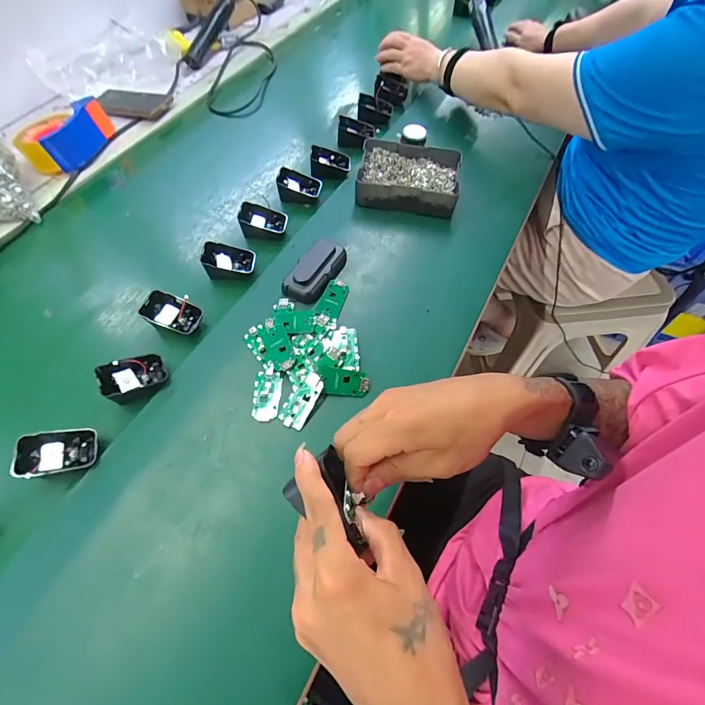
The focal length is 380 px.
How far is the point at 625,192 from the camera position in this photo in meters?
0.637

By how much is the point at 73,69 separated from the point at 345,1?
777 millimetres

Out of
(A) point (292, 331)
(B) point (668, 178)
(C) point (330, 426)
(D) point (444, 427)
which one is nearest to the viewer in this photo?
(D) point (444, 427)

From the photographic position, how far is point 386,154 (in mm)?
646

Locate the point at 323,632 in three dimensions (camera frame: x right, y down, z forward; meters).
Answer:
(-0.015, 0.145, 0.199)

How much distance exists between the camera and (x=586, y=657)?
23.8 centimetres

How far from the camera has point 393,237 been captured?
591mm

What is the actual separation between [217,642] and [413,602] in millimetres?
244

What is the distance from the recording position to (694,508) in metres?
0.229

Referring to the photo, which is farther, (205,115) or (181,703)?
(205,115)

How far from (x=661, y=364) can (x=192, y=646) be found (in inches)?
19.67

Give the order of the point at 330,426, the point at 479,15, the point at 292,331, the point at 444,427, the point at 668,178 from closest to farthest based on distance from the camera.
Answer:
the point at 444,427, the point at 330,426, the point at 292,331, the point at 668,178, the point at 479,15

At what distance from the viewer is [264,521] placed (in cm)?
39.4

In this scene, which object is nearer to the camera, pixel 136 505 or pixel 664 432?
pixel 664 432

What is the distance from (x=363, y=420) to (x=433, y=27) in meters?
1.281

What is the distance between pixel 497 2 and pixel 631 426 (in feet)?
4.327

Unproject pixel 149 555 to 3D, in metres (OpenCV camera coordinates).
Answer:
(-0.196, 0.196, 0.371)

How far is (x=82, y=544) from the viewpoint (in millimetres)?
381

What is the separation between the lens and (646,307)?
2.775 feet

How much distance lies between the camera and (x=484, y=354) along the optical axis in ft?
3.715

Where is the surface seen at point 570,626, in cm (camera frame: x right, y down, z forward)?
(15.5, 19.5, 27.4)

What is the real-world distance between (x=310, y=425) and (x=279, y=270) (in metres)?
0.230

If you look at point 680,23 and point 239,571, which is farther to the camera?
point 680,23
